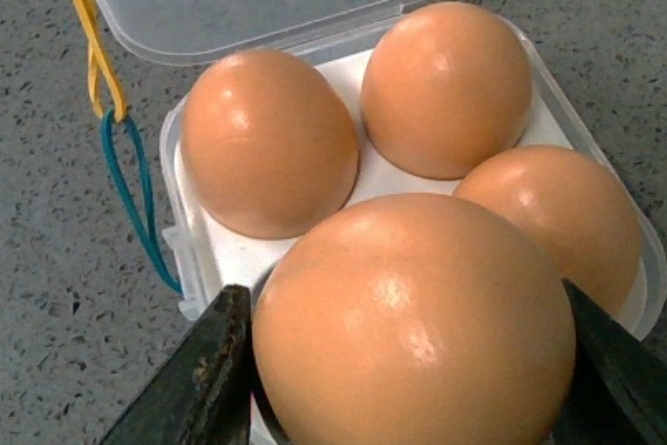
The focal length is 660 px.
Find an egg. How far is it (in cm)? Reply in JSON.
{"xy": [413, 321], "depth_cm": 7.7}
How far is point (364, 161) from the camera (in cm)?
16.7
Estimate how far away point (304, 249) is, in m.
0.089
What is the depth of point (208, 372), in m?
0.076
